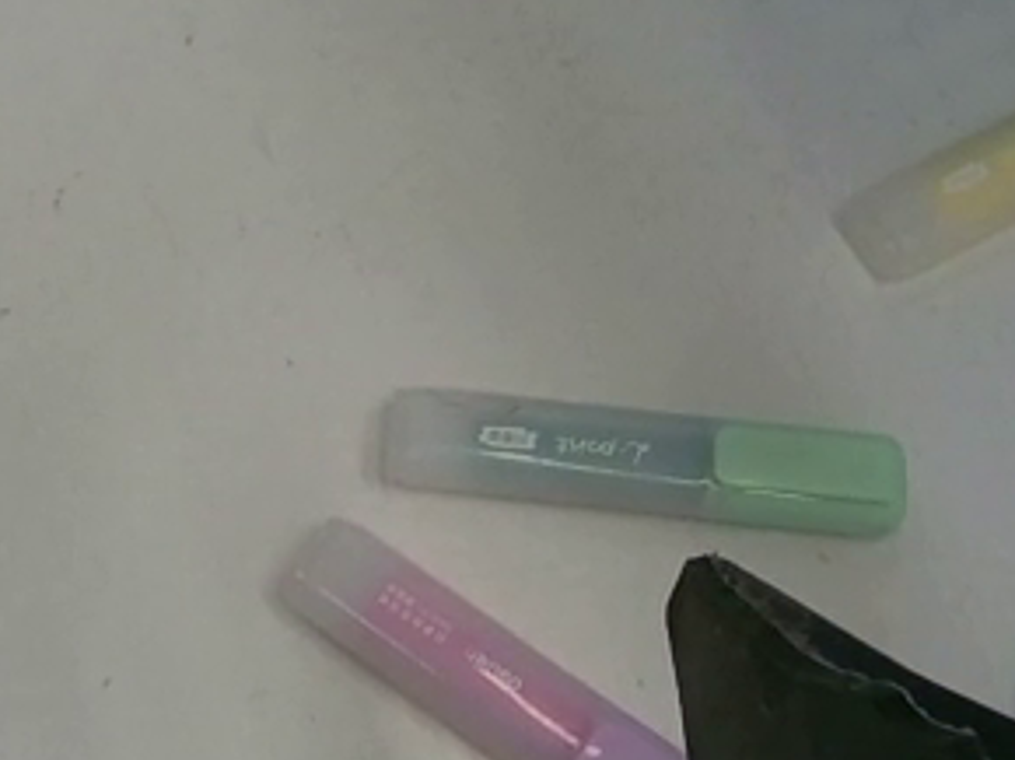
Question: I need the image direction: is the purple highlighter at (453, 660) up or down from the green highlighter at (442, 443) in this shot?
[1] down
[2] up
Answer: 1

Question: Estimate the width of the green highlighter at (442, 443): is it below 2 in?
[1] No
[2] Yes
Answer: 2

